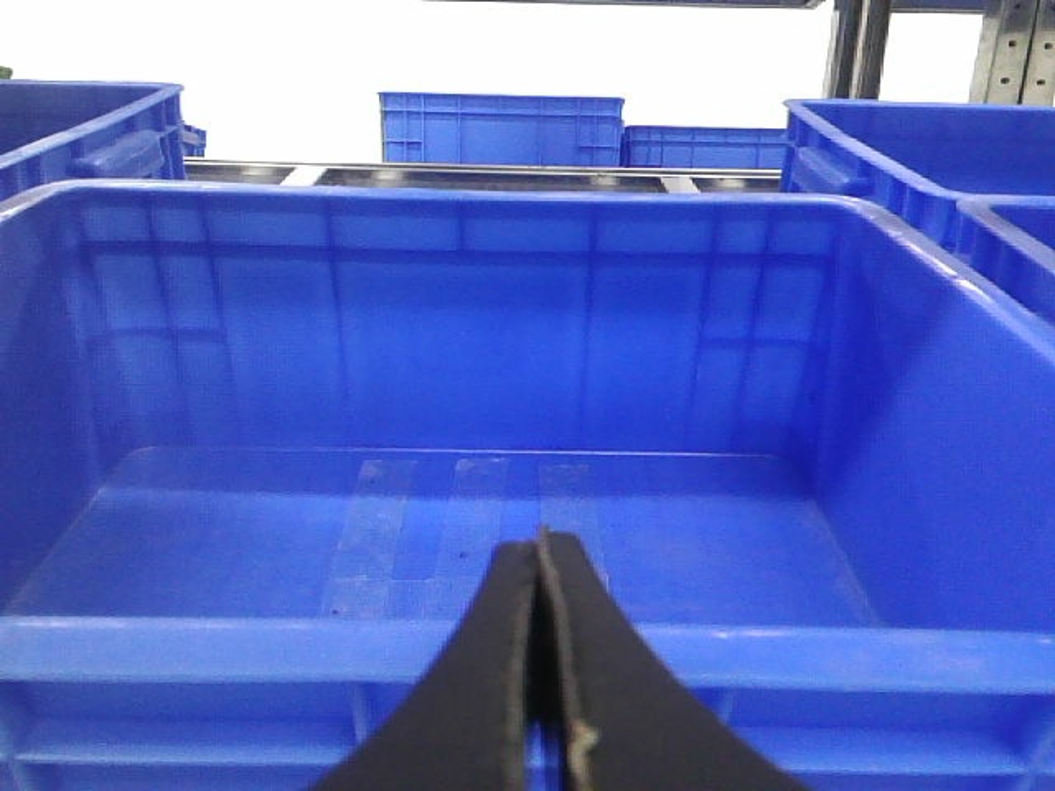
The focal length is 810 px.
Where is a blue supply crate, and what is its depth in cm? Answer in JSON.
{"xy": [426, 127], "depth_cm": 122.7}
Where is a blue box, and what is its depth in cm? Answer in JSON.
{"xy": [935, 157], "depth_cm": 68.8}
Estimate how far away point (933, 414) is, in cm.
32.8
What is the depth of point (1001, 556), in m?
0.282
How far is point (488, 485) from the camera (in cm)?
44.9
